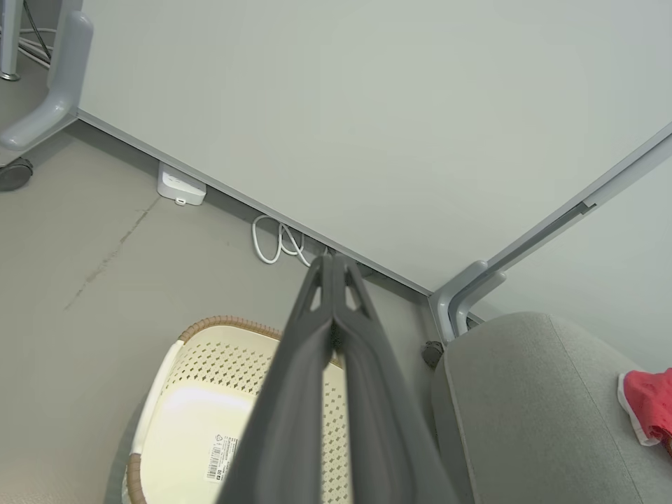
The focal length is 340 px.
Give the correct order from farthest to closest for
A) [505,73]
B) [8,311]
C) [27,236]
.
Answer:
1. [505,73]
2. [27,236]
3. [8,311]

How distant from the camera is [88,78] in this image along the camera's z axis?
0.58 metres

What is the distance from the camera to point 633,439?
1.445ft

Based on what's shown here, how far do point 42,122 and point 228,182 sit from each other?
0.32m

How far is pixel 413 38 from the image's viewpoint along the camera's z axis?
530 mm

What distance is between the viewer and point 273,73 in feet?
1.87

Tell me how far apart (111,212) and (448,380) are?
0.71 m

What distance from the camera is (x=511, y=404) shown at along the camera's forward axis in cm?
54.6

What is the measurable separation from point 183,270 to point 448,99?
0.57m

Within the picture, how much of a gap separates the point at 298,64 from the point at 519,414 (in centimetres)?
66.8

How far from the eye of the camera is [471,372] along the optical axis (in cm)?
64.0

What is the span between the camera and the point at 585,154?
66.0 centimetres

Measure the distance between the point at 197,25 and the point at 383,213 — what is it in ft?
1.61

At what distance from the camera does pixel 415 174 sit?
69.7cm

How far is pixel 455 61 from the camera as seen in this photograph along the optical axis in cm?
55.1

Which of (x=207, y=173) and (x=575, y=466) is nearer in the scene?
(x=575, y=466)

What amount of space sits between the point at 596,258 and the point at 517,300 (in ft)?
0.73

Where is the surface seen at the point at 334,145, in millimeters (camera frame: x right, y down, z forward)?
(-2, -207, 657)

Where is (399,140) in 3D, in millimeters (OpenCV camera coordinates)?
(121, -214, 647)

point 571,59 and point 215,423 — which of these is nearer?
point 215,423

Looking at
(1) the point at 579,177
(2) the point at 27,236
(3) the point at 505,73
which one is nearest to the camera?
(2) the point at 27,236

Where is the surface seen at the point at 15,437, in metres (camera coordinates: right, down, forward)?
(-0.356, 0.206, 0.368)

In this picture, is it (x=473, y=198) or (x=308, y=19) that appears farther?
(x=473, y=198)
